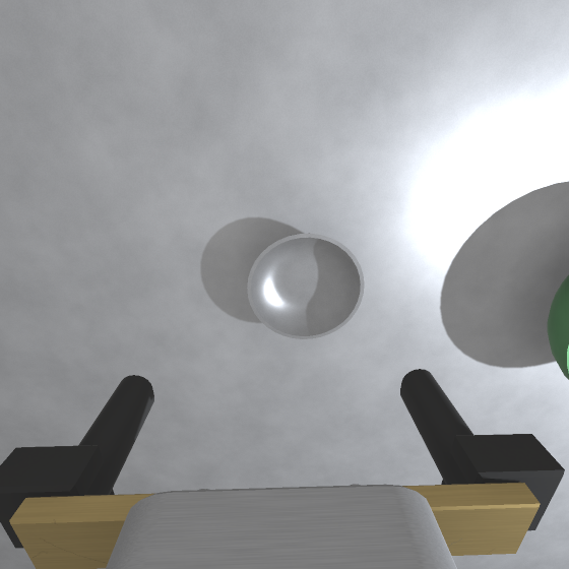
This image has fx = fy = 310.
> What depth does the camera see the bowl at x=305, y=286 at?
1) 12.2 cm 2) 26.9 cm
2
> Let me know the depth of the spot at pixel x=215, y=360.
1) 61.3 cm 2) 30.6 cm
2
> Based on this photo, what's the distance between the bowl at x=305, y=286 and the spot at pixel x=62, y=405?
1) 54.8 cm 2) 28.9 cm
2
> From the spot at pixel x=276, y=335, how far is the spot at pixel x=315, y=216?
1) 7.0 cm 2) 11.6 cm
2
> Next, the distance between the spot at pixel x=562, y=18 and the spot at pixel x=215, y=360.
1) 53.3 cm 2) 117.5 cm 3) 79.1 cm 4) 35.9 cm
4
> Would you say the spot at pixel x=276, y=335 sits under 10 cm away from the camera?
1) No 2) Yes
1
